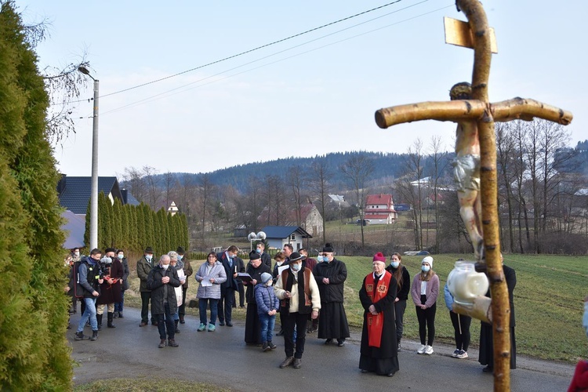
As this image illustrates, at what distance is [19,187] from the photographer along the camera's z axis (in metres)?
5.55

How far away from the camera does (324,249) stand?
11531 millimetres

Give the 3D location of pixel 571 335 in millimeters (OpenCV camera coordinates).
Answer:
(6391, 3218, 13242)

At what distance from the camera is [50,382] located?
5637mm

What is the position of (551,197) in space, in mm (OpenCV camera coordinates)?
(23802, 109, 53219)

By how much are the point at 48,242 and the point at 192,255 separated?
39958mm

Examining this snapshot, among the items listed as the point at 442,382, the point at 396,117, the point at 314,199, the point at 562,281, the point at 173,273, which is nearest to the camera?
the point at 396,117

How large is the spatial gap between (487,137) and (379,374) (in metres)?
6.77

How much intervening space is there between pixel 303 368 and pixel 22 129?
20.2 feet

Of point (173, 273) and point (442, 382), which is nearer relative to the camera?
point (442, 382)

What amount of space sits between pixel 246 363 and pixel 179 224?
3319 cm

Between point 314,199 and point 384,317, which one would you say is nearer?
point 384,317

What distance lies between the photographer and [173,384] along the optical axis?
27.9 ft

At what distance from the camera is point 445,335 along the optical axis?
12.3 metres

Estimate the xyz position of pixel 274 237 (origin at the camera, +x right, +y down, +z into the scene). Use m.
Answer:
(-2.06, 4.42, 61.88)

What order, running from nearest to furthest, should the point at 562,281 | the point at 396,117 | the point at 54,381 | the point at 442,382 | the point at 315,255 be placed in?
the point at 396,117
the point at 54,381
the point at 442,382
the point at 562,281
the point at 315,255

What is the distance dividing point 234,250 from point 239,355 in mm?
3727

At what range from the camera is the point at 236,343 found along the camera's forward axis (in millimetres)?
11672

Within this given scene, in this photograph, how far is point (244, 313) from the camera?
1549 centimetres

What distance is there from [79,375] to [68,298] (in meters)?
3.78

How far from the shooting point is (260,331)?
1128 centimetres

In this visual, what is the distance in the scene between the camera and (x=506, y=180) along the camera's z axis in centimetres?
4809
